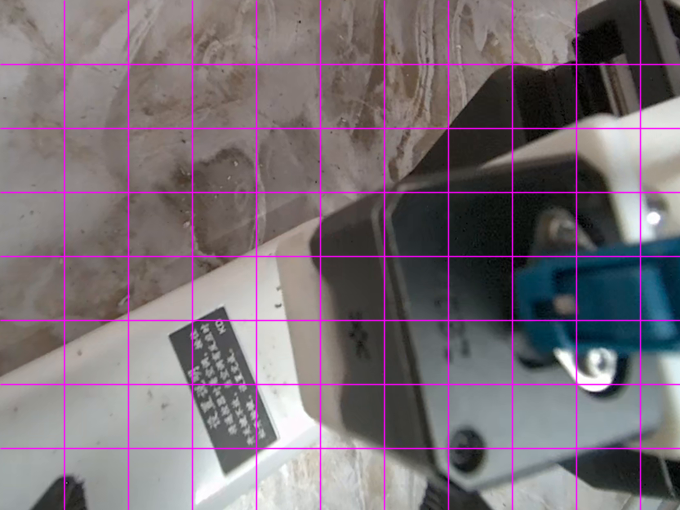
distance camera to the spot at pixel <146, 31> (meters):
0.17
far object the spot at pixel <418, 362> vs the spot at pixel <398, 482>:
spot at pixel <398, 482>
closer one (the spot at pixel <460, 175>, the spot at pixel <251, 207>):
spot at pixel <460, 175>
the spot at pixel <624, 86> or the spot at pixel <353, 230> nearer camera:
spot at pixel <353, 230>
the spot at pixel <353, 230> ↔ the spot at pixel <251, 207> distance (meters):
0.11
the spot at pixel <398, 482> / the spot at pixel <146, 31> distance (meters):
0.16
